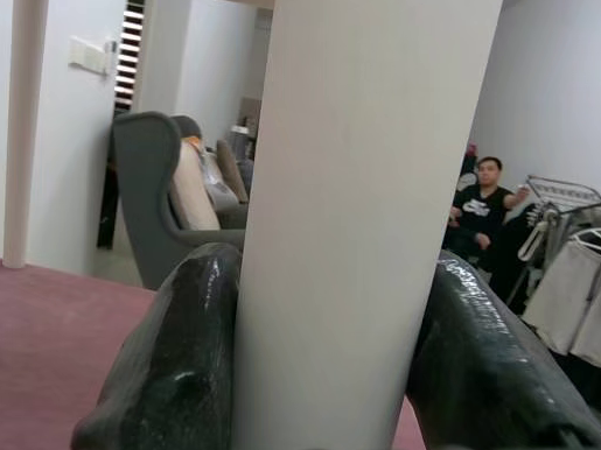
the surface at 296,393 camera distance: 74 millimeters
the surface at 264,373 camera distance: 75 millimeters
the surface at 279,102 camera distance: 69 millimeters
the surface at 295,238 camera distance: 69 millimeters
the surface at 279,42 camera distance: 69 millimeters
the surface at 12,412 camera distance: 339 millimeters
